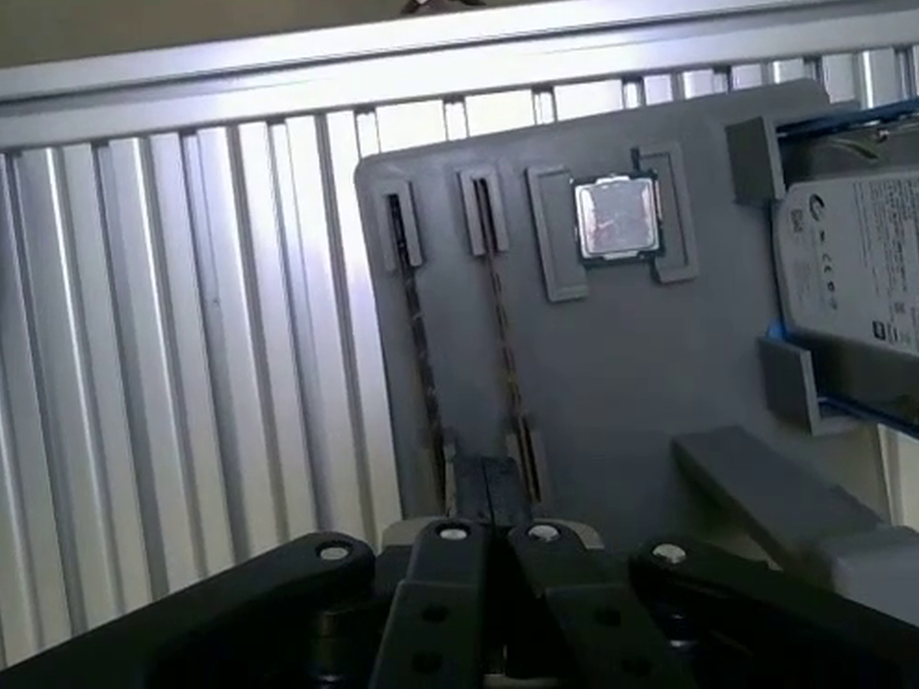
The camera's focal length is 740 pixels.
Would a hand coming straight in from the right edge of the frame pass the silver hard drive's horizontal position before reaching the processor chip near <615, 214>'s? yes
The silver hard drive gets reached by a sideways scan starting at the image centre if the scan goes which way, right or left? right
